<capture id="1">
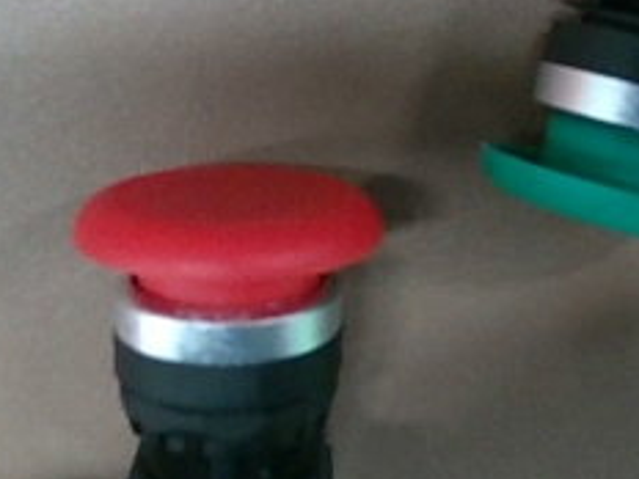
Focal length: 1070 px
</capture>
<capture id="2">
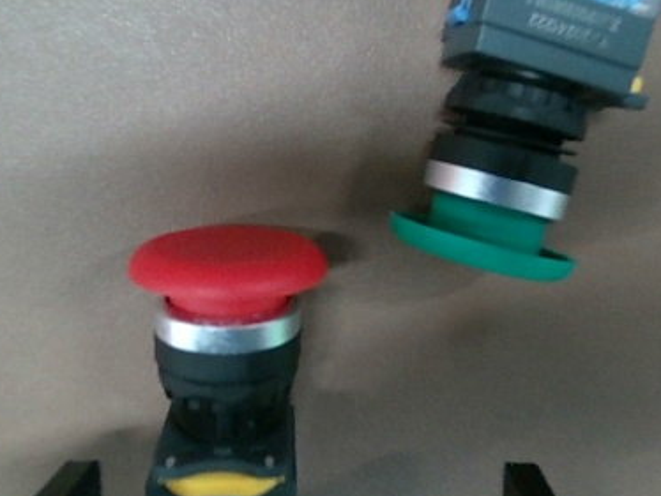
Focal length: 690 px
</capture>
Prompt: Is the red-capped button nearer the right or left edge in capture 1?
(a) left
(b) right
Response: (a) left

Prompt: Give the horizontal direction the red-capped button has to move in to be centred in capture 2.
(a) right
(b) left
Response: (a) right

